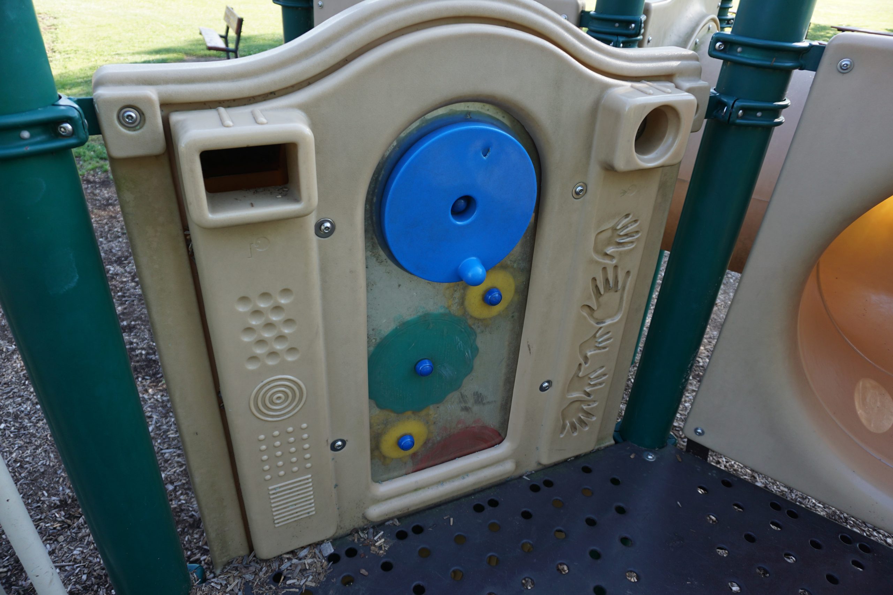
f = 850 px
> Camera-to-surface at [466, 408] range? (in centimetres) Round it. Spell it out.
One hundred seventy-four centimetres.
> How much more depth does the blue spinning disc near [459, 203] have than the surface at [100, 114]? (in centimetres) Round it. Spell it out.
Twenty-seven centimetres.
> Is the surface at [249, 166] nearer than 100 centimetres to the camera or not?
Nope.
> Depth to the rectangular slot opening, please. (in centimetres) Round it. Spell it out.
One hundred thirty-nine centimetres.
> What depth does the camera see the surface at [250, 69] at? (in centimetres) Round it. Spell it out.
One hundred twenty-four centimetres.
